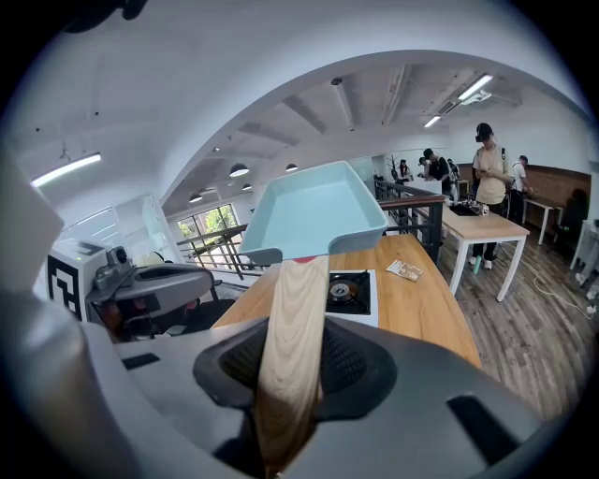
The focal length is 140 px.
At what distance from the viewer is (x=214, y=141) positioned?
135.9 centimetres

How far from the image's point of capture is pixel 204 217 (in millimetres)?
6116

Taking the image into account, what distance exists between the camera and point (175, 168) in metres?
1.750

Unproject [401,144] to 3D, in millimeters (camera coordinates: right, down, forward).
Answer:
(4101, -4000, 4264)

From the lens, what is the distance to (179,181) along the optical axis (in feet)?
6.577

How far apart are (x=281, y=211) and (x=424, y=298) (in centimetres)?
59.2

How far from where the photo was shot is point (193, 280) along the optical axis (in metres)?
0.125

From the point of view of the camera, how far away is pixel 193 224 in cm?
573.8

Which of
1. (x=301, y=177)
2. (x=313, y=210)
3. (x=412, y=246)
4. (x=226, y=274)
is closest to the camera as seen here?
(x=313, y=210)

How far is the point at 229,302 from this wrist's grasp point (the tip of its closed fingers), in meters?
1.353

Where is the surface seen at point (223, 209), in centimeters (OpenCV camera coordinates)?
(-400.0, -183.0, 678.4)

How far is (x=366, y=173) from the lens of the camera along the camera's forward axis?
5.825 m

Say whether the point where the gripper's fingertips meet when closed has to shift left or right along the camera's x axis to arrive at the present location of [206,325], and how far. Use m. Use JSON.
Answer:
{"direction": "left", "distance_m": 0.775}

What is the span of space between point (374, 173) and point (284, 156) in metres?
4.266

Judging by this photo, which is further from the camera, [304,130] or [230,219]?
[230,219]

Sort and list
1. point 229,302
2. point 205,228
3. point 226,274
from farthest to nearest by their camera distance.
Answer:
point 205,228 > point 226,274 > point 229,302

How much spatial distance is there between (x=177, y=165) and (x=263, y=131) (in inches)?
127.86

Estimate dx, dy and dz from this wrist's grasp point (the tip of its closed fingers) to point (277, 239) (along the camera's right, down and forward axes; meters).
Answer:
(-0.019, -0.058, 0.060)

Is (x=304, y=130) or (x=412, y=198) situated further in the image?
(x=304, y=130)

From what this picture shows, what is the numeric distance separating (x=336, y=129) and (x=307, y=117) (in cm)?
195.3

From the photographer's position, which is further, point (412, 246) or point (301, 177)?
point (412, 246)

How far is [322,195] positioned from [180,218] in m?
6.856

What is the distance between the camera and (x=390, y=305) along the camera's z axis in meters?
0.447

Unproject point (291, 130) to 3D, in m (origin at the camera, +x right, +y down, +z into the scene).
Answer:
(-0.296, -4.113, 4.323)

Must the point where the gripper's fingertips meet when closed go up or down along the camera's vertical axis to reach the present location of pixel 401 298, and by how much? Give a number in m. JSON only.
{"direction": "down", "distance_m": 0.157}

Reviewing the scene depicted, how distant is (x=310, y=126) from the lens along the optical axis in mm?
4282

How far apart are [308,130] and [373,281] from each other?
6056 millimetres
